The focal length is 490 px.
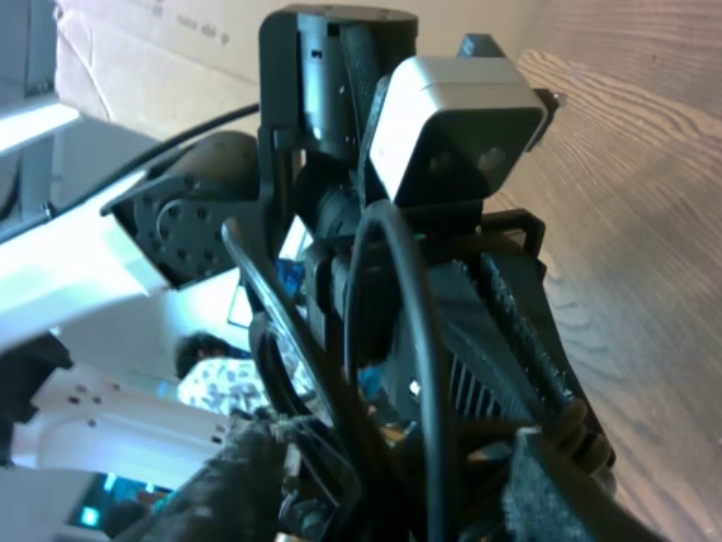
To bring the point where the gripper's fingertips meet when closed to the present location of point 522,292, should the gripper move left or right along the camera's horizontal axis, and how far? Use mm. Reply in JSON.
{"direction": "right", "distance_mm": 46}

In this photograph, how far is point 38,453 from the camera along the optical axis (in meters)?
0.357

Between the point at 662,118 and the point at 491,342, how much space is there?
30.8 cm

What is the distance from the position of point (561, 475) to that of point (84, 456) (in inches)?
15.13

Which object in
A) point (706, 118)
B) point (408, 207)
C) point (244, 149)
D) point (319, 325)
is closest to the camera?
point (408, 207)

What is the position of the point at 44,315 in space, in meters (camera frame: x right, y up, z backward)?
(-0.182, -0.026, -0.299)

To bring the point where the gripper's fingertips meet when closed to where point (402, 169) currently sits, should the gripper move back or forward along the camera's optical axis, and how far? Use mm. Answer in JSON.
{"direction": "forward", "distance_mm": 50}

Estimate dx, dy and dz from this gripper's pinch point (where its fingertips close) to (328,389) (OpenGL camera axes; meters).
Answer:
(-0.015, 0.009, -0.012)

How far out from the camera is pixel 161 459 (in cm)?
36.9

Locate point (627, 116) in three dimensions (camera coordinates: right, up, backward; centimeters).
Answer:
(22.6, 13.1, -39.3)

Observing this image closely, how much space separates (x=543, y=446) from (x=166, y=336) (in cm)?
386.3

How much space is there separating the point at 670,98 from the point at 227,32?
25.63 inches

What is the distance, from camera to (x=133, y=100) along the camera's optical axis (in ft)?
2.686

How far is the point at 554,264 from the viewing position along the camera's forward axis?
1.420ft

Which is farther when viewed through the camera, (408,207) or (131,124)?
(131,124)

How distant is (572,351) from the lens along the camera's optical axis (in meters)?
0.365

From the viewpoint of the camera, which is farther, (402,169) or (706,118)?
(706,118)

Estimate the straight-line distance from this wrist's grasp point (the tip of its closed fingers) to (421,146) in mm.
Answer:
82

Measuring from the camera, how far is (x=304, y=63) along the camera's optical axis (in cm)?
21.3

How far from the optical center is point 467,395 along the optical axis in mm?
156

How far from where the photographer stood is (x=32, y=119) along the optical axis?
2.958m

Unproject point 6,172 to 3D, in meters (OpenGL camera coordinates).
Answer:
(-2.168, 0.608, -3.194)

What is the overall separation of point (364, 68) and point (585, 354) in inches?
10.32

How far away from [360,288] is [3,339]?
263 mm

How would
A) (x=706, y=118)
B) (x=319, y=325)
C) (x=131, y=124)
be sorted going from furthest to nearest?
(x=131, y=124) → (x=706, y=118) → (x=319, y=325)

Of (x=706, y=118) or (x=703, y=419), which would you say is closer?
(x=703, y=419)

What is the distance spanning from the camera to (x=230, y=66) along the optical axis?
787 millimetres
